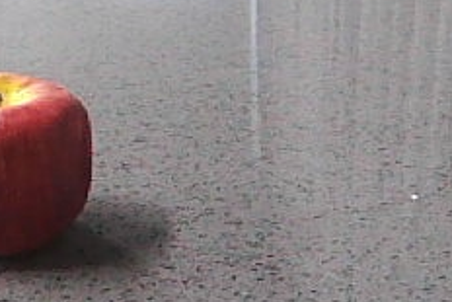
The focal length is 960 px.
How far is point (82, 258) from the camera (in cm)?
37.8
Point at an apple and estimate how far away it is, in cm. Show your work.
Pixel: (4, 160)
Edges: (3, 73), (3, 256)
Span in the image = 256 - 73 = 183 px
True span ≈ 7.4 cm
Depth = focal length · true span / span in the image = 960 · 7.4 / 183 = 38.8 cm
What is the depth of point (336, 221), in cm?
39.8
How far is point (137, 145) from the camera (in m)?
0.491
